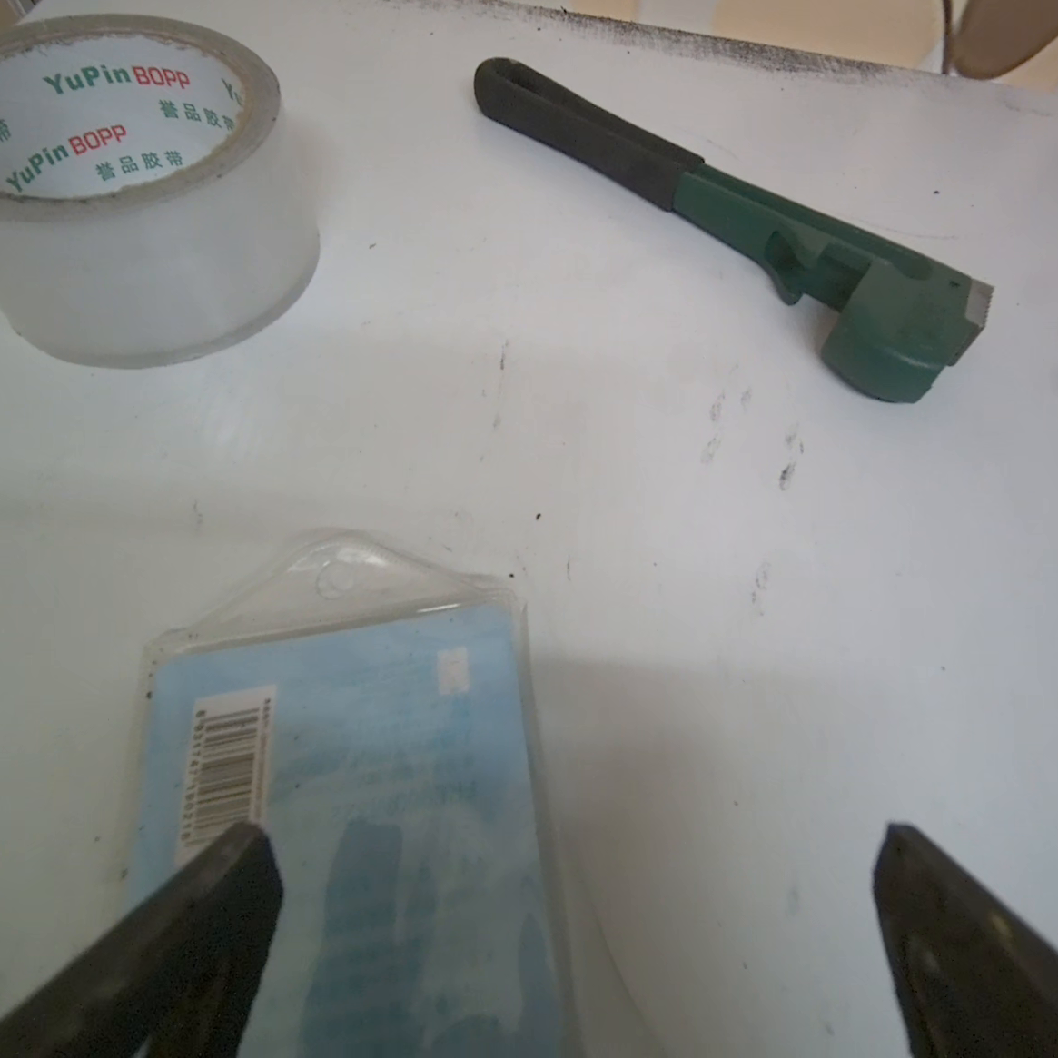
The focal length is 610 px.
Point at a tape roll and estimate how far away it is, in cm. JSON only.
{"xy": [84, 147], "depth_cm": 20.3}
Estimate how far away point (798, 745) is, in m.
0.148
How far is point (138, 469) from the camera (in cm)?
16.6
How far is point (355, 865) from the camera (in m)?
0.122
